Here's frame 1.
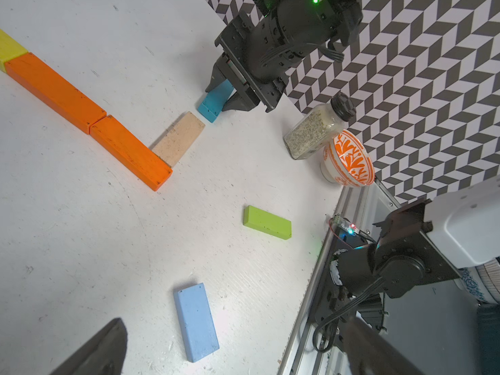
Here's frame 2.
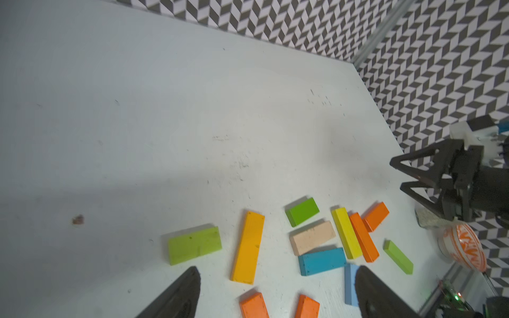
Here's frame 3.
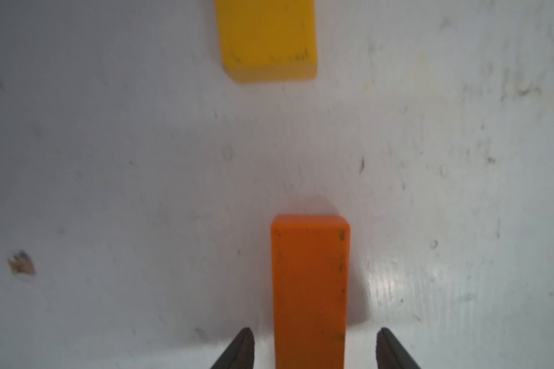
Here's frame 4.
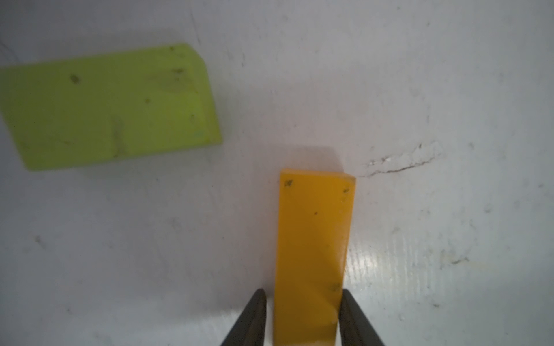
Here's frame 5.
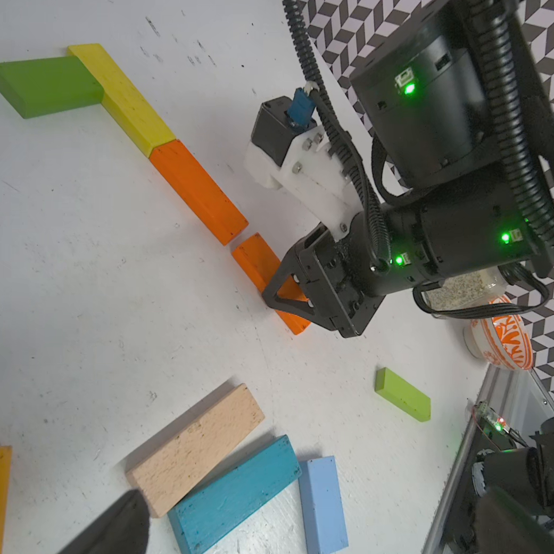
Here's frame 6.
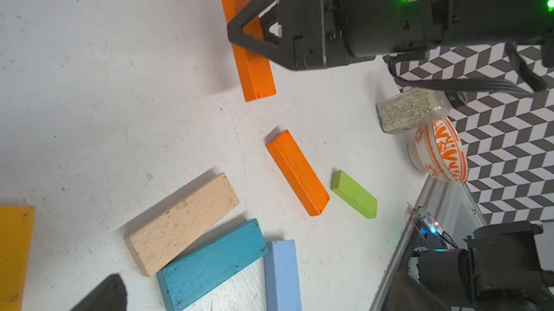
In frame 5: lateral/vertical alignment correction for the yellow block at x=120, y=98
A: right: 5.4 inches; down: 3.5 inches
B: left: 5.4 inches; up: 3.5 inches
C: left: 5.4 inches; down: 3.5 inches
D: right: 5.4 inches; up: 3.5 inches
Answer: B: left: 5.4 inches; up: 3.5 inches
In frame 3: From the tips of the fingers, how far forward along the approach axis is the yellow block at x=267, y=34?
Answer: 0.7 inches
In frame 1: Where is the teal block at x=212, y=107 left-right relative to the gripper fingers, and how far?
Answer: left: 0.6 inches
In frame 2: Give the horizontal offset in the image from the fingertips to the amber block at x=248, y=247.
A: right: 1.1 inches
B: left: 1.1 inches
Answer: B: left: 1.1 inches
